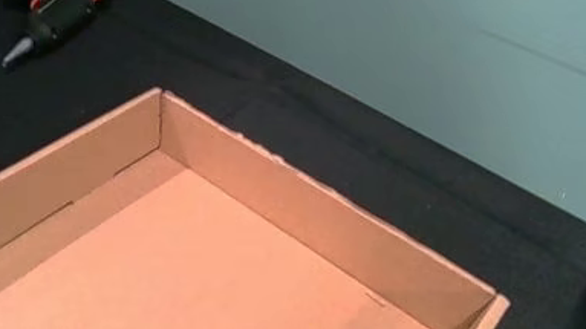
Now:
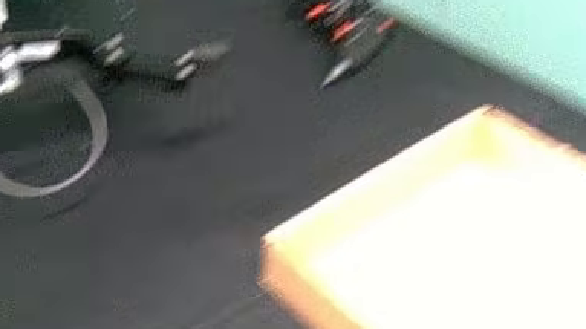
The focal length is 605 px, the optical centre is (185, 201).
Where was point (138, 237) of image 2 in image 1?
out of view
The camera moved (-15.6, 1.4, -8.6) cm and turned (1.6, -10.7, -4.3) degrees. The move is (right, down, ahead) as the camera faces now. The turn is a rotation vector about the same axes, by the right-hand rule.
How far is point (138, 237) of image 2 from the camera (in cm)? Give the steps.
Match in image 1: out of view, so can't triangulate
Estimated depth: about 38.5 cm
